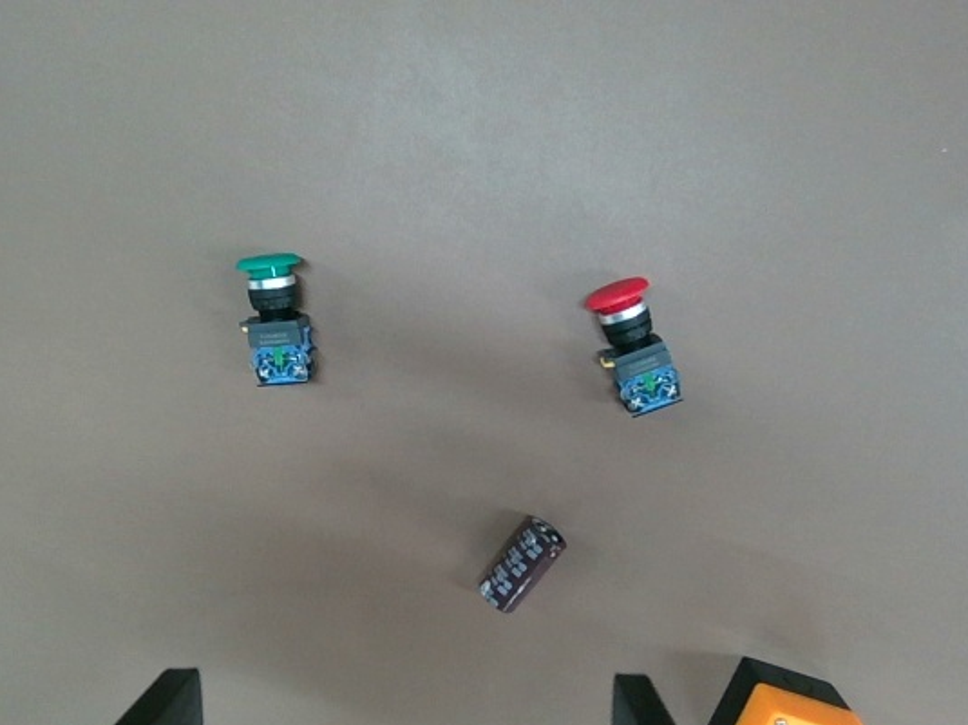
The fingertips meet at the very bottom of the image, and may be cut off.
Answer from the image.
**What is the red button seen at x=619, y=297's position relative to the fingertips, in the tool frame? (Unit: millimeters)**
right 105, up 111, forward 252

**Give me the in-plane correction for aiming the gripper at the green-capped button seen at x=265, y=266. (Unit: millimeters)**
left 102, up 131

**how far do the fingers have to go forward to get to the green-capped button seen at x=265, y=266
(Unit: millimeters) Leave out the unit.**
268

